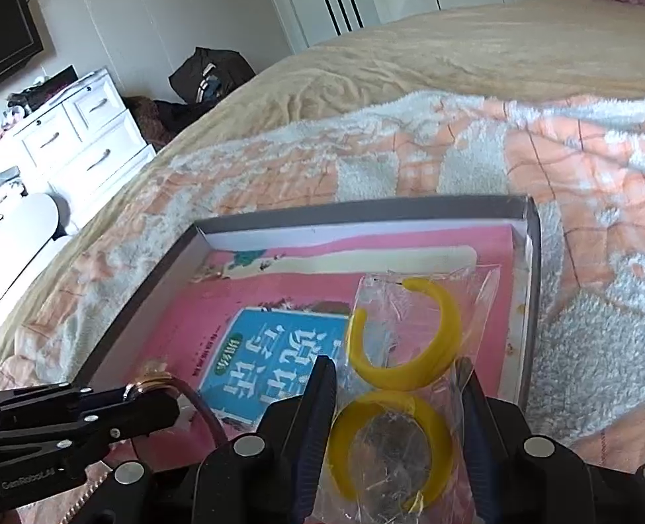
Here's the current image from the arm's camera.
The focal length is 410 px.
Operator: How much depth separates the spot at column 280, row 499 from the spot at column 279, row 76 (centimetres)? No need to be exact. Return JSON.
Robot: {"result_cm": 106}
Operator: Estimate depth: the spot at column 305, row 283. Measure in centimetres. No need to be exact. Return JSON.
Robot: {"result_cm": 30}
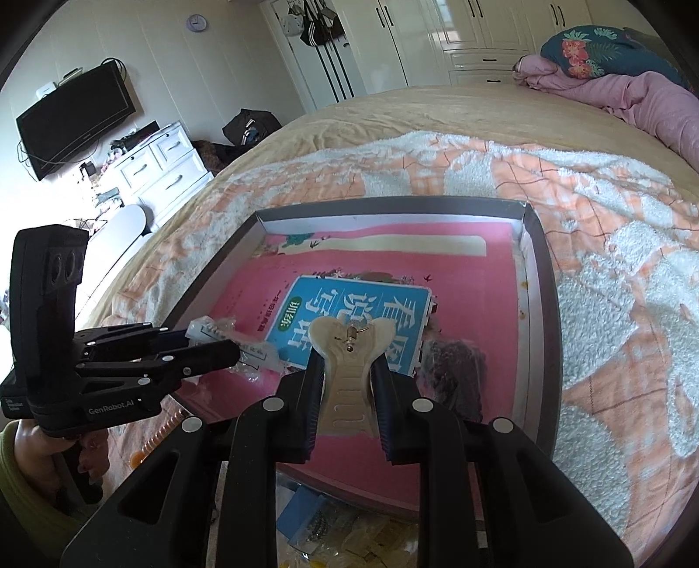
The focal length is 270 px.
Operator: How much depth separates the spot at column 424, row 373 from the spot at column 275, row 73 (centimetres)? No need to be exact. Return JSON.
Robot: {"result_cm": 208}
Operator: Estimate depth: the spot at column 176, row 207. Measure in centimetres. No need to be exact. Return JSON.
Robot: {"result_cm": 123}
